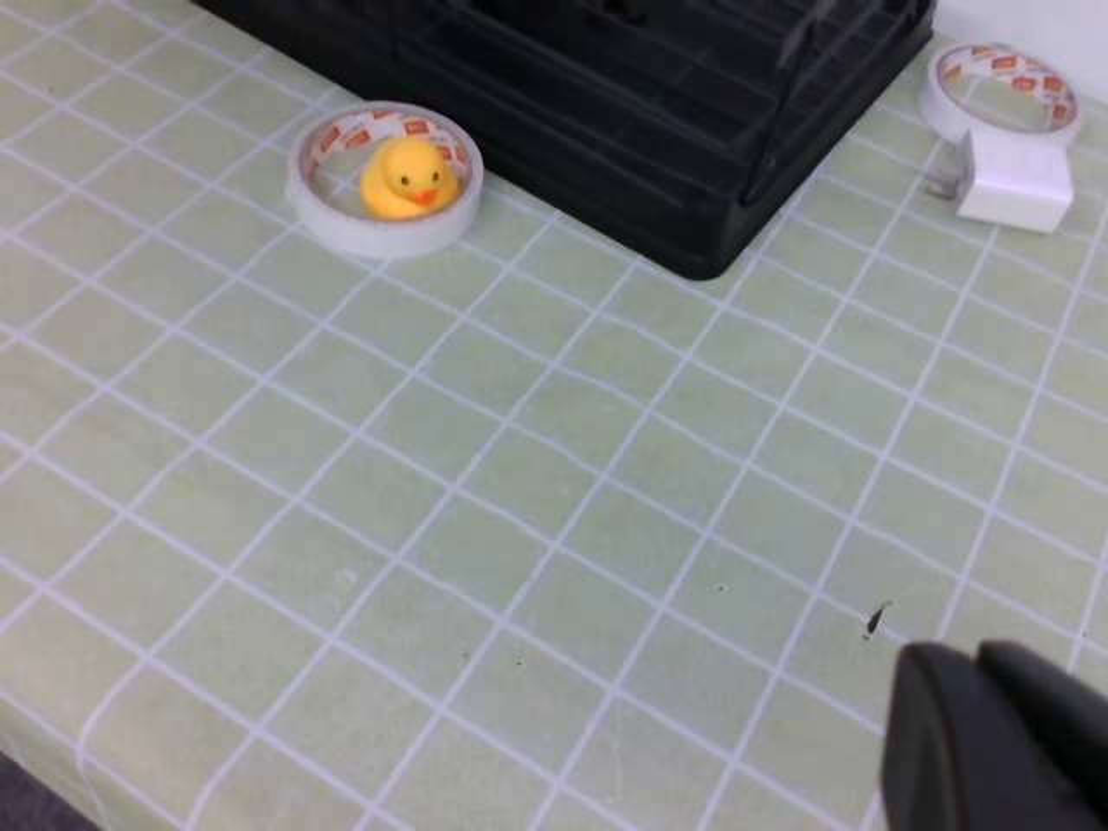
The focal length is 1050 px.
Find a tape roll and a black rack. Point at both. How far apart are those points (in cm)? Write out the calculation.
Tape roll: at (371, 122), depth ≈ 53.9 cm
Black rack: at (667, 122), depth ≈ 51.7 cm
Gap in the image plane ≈ 14.9 cm
Depth gap = 53.9 − 51.7 = 2.2 cm
Total distance = √(gap in the image plane² + depth gap²) = √(14.9² + 2.2²) = 15.1 cm
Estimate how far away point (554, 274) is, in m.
0.508
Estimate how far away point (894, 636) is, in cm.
41.6
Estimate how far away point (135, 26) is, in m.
0.568
